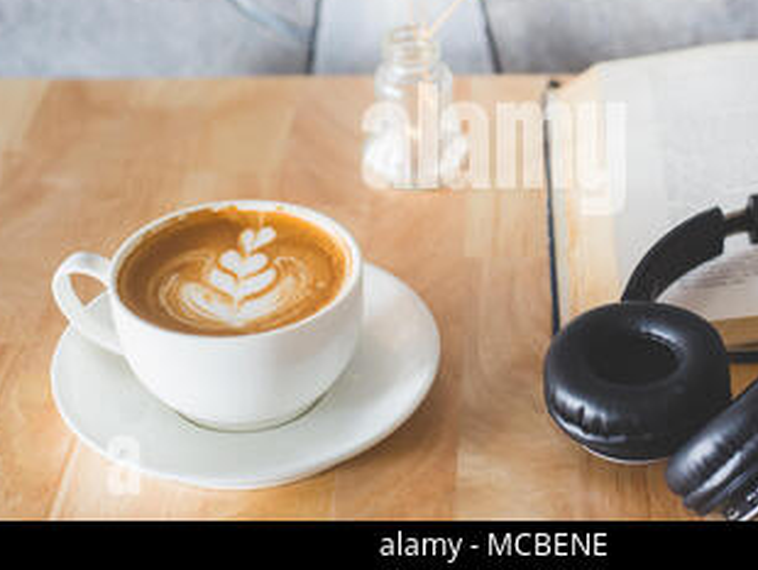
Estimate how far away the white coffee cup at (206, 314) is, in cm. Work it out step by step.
Opposite edges: (52, 298), (363, 298)
True size ~ 16.6 cm
Size in the image = 363 - 52 = 311 px
Focal length ~ 1120 px
Depth = focal length * true size / size in the image = 1120 * 16.6 / 311 = 59.8 cm
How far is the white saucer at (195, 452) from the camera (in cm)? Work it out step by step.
Opposite edges: (65, 425), (442, 347)
True size ~ 21.7 cm
Size in the image = sqrt((442 - 65)**2 + (425 - 347)**2) = 385 px
Depth = focal length * true size / size in the image = 1120 * 21.7 / 385 = 63.1 cm
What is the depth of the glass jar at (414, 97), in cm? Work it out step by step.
Opposite edges: (413, 25), (413, 189)
True size ~ 13.0 cm
Size in the image = 189 - 25 = 164 px
Depth = focal length * true size / size in the image = 1120 * 13.0 / 164 = 88.8 cm
